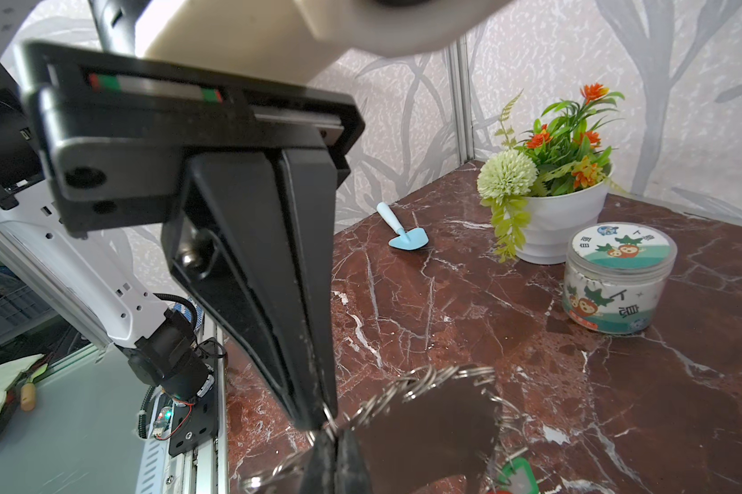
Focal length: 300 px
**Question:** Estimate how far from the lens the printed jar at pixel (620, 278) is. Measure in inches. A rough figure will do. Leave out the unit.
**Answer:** 12

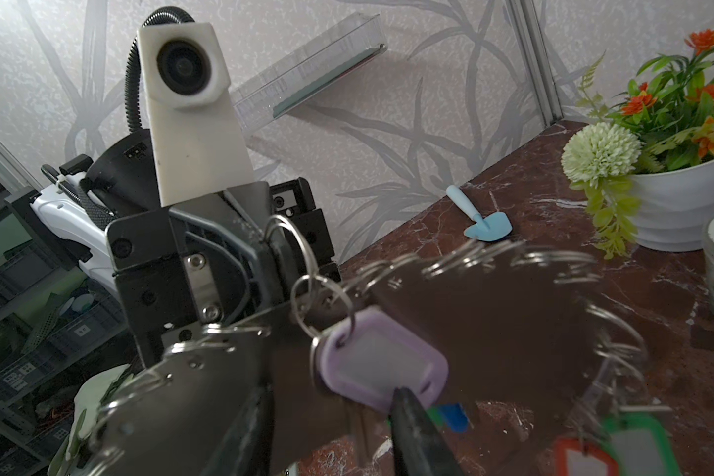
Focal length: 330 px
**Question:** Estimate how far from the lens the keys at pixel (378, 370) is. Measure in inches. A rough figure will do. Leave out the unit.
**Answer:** 3

